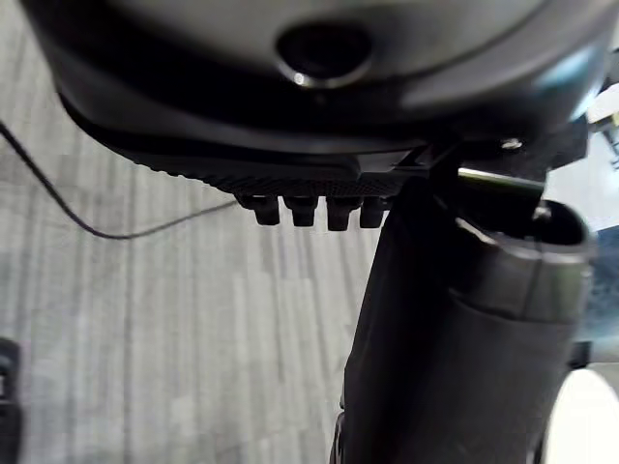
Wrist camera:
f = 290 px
Can you tell me whether the point at x=154, y=360 or the point at x=252, y=47 is closer to the camera? the point at x=252, y=47
Is the point at x=476, y=102 out past 10 centimeters from the camera? nope
which is nearer, the point at x=251, y=174 or the point at x=576, y=51 the point at x=576, y=51
Say which is nearer to the lens: the point at x=188, y=314 or the point at x=437, y=331. the point at x=437, y=331
Work out how far the point at x=252, y=47 is from the point at x=154, y=360. 66.1 centimeters
What's the as-the-crow-flies distance from the point at x=188, y=314 to the point at x=437, y=331? 66.3 centimeters
